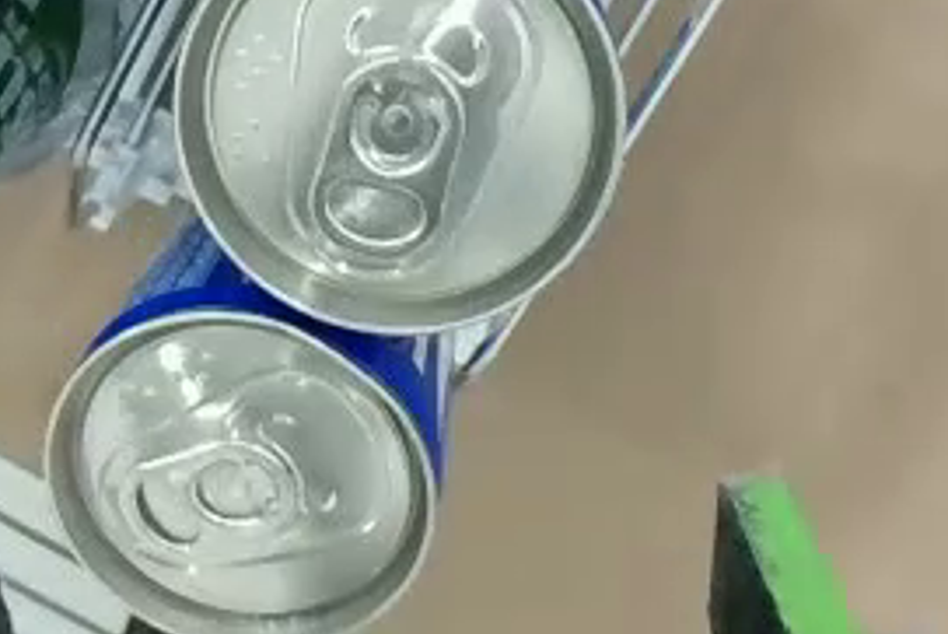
[request] open gripper how much for the blue can located at (239, 457)? (Unit: cm)
[reply] 5.0 centimetres
